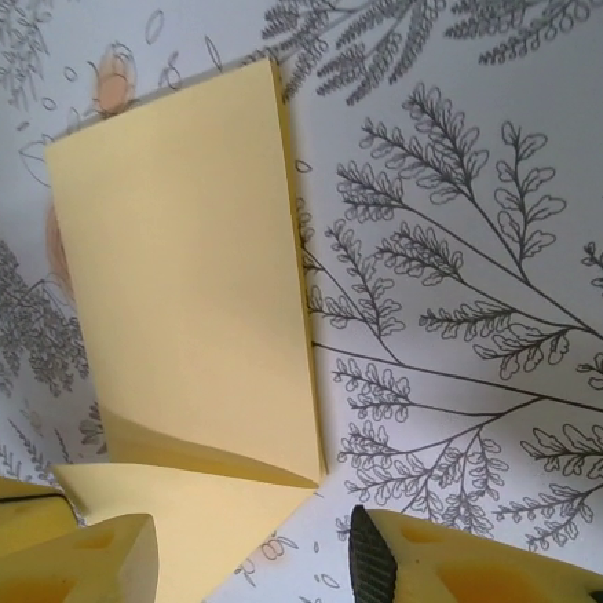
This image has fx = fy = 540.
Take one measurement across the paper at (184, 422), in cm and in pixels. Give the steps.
Actual size: about 15.0 cm
Edge pixels: (150, 103), (203, 597)
Apparent size = sqrt((203 - 150)^2 + (597 - 103)^2) = 497 px
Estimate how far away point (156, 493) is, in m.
0.17
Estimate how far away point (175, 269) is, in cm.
14.8
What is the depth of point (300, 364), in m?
0.13
